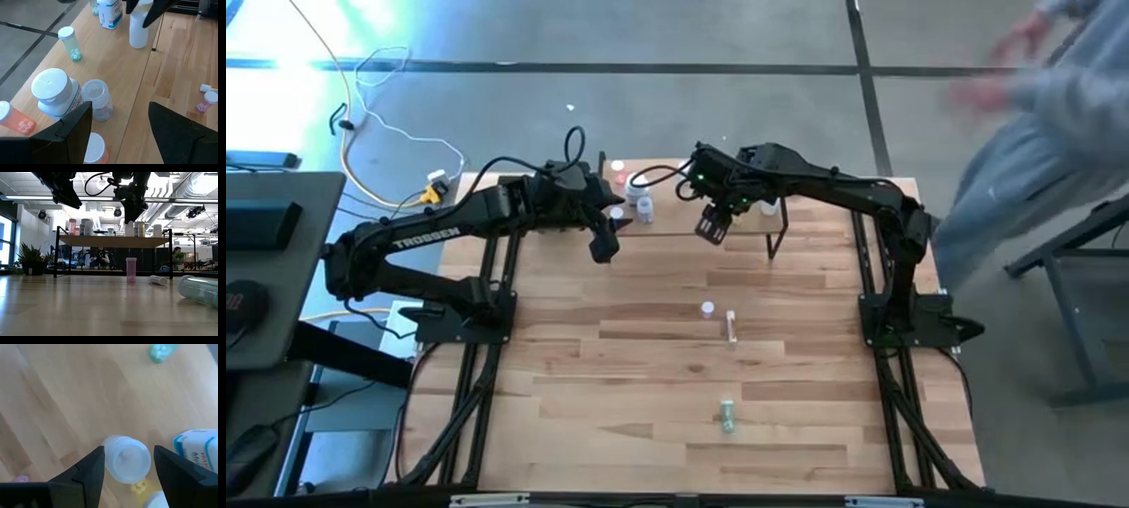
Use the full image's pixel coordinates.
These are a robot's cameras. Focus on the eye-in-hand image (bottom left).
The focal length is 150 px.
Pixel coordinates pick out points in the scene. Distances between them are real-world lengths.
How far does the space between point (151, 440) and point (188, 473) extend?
0.348ft

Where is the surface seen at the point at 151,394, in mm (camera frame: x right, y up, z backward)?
(51, 37, -170)

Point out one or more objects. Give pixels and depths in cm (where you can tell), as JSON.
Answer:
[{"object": "blue label", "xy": [199, 449], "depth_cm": 12.5}, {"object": "green bottle", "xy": [160, 351], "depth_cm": 15.9}, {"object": "white-capped bottle", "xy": [126, 458]}]

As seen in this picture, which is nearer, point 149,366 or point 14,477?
point 149,366

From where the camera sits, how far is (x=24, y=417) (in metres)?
0.290

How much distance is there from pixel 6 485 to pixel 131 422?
0.460ft

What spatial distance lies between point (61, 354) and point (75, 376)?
0.027m

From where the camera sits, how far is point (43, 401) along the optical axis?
29.6 centimetres

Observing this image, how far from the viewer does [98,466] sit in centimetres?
8.2

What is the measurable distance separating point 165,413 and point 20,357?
0.292 metres

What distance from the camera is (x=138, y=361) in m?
0.169

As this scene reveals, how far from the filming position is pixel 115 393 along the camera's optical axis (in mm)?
164

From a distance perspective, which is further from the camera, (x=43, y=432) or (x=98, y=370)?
(x=43, y=432)

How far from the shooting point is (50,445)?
0.295 meters

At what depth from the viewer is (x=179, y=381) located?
17.5cm

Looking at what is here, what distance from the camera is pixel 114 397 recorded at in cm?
16.4

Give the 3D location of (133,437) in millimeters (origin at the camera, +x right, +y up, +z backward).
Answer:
(28, -13, -165)

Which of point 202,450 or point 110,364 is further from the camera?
point 110,364
